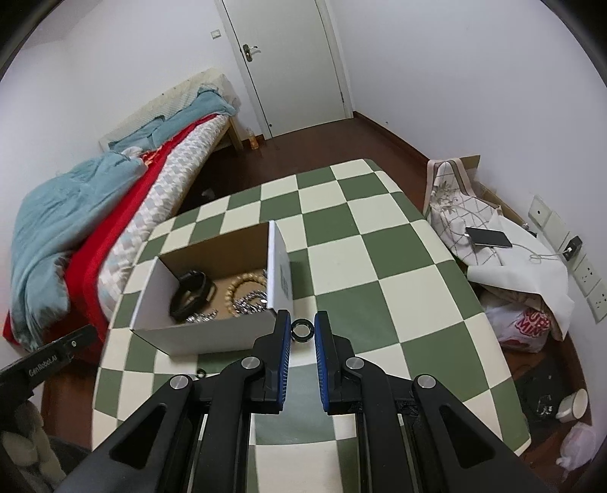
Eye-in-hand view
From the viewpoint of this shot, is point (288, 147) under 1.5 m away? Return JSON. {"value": false}
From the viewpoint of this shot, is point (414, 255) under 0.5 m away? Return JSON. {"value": true}
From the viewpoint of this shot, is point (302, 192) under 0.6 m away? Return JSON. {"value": true}
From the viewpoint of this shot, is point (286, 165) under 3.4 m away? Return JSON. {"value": true}
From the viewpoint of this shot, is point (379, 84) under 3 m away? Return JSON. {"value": true}
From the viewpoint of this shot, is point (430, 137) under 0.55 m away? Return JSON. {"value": false}
